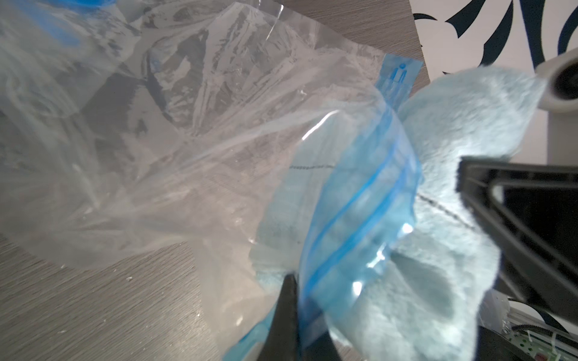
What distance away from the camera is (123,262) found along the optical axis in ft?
0.68

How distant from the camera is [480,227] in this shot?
8.2 cm

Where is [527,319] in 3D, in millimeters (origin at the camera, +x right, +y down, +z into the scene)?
(611, 358, 529)

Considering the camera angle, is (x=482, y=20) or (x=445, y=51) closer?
(x=482, y=20)

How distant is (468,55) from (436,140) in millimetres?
498

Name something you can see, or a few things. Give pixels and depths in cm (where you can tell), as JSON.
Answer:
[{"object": "table", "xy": [93, 313], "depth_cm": 19.7}, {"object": "vacuum bag", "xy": [187, 140]}, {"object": "pale blue towel", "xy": [454, 132], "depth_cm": 8.7}]

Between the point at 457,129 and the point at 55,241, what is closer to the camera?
the point at 457,129

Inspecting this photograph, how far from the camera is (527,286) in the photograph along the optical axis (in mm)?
83

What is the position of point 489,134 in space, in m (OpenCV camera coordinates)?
(0.085, -0.016, 0.088)

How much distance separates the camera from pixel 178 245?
0.23 meters

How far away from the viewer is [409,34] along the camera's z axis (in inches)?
16.19

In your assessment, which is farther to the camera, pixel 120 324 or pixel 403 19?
pixel 403 19

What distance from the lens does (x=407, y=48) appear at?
16.05 inches

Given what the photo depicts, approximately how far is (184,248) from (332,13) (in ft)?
1.27

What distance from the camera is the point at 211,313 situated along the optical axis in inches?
9.24

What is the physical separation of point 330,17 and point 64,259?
1.439 ft

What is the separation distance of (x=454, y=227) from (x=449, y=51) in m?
0.52

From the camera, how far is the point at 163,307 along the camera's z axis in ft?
0.72
